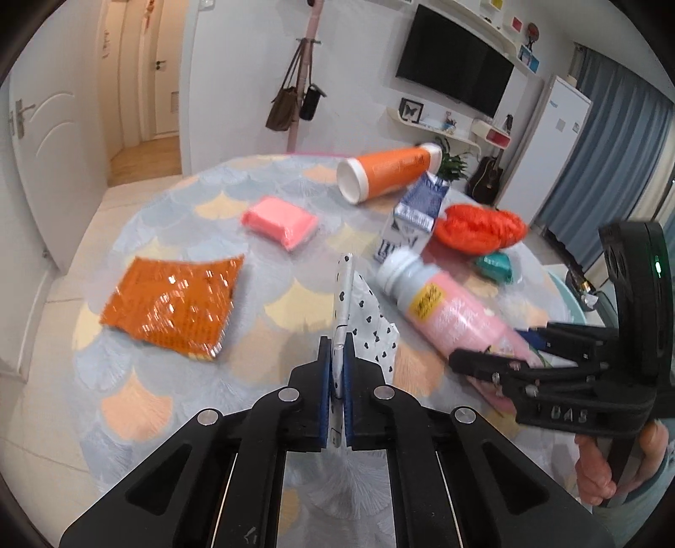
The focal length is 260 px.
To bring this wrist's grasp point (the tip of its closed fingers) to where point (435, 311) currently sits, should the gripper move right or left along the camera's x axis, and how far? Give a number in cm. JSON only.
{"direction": "right", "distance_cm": 6.9}

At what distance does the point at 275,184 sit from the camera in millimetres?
297

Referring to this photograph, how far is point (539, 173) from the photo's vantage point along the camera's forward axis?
5.892 feet

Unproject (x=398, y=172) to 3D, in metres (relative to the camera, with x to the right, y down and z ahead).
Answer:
(0.070, -0.121, 0.272)

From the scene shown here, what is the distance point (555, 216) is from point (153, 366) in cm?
318.4

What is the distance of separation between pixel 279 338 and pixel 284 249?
0.088m

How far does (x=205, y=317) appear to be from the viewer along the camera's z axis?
16.0cm

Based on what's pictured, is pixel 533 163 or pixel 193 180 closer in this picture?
pixel 193 180

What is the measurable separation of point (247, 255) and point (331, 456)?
0.172 m

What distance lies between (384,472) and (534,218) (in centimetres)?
292.7

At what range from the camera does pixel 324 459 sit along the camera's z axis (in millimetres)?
127

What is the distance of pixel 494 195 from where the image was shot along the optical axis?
2.302 metres

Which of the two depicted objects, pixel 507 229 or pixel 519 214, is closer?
pixel 507 229

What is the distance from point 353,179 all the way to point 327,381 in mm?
243

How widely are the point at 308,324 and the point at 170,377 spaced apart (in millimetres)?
107

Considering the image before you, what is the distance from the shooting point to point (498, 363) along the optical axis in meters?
0.124

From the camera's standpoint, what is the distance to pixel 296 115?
1.194 metres

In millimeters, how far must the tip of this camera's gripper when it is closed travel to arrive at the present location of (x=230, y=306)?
86

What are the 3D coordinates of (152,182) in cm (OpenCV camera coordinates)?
(-142.1, -74.5, 152.1)

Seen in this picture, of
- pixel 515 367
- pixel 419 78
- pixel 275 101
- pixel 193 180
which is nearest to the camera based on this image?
pixel 515 367

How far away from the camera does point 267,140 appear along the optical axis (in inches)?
58.16

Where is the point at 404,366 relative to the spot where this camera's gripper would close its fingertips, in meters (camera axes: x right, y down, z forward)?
(0.049, 0.028, 0.045)

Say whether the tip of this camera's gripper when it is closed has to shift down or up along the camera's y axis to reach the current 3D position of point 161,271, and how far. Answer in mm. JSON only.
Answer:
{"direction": "up", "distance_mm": 41}

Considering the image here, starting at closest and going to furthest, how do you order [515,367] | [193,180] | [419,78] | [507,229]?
1. [515,367]
2. [507,229]
3. [193,180]
4. [419,78]

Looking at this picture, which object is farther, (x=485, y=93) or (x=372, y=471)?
(x=485, y=93)

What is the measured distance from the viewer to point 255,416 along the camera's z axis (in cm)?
6.2

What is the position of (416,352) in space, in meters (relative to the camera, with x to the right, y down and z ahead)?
(0.060, 0.056, 0.186)
